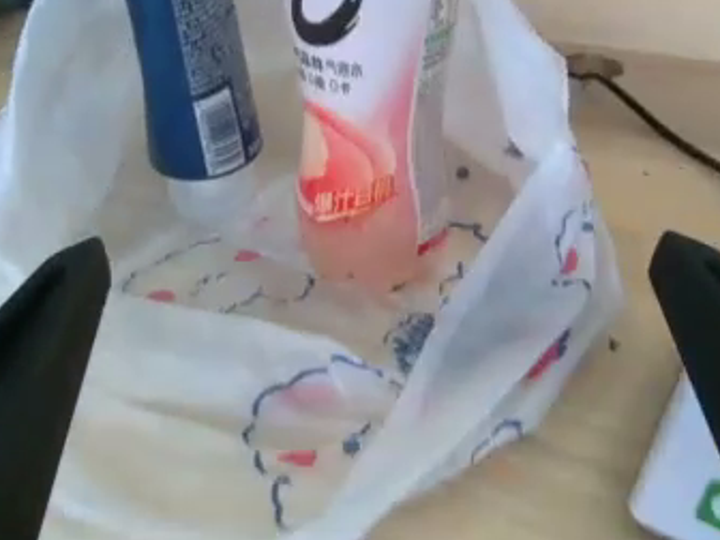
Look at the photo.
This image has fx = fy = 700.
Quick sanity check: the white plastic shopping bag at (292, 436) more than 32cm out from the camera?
No
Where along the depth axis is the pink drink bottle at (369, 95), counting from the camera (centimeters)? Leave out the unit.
25.2
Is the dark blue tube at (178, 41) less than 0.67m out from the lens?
Yes
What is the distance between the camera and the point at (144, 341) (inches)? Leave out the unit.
10.9
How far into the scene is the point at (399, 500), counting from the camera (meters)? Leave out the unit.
0.212
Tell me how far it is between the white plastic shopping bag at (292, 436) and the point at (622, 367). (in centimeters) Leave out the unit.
12.8
